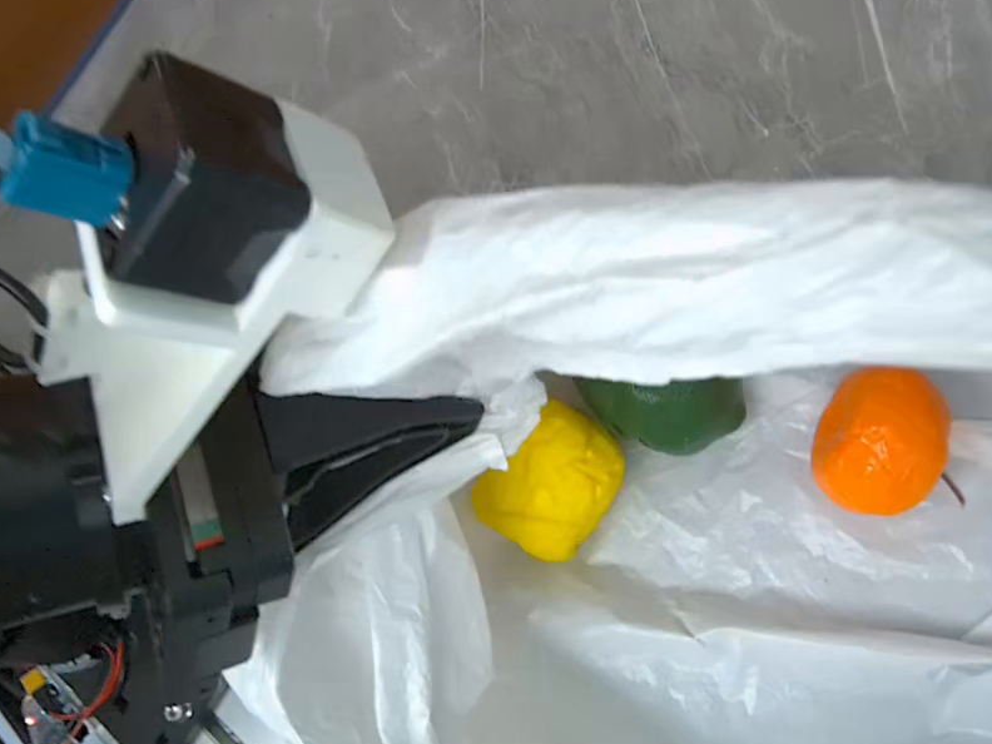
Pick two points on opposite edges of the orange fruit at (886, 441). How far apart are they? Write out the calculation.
Physical size ≈ 5.6 cm
Opposite edges: (815, 435), (949, 448)
Size in pixels = √((949 − 815)² + (448 − 435)²) = 135 px
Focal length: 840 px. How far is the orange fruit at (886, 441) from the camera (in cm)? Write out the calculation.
Depth = focal length × physical size / size in pixels = 840 × 5.6 / 135 = 34.8 cm
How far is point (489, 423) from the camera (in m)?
0.261
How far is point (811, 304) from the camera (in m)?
0.163
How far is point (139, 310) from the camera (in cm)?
16.2
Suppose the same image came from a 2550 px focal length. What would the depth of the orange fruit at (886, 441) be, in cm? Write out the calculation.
Depth = focal length × physical size / size in pixels = 2550 × 5.6 / 135 = 105.8 cm
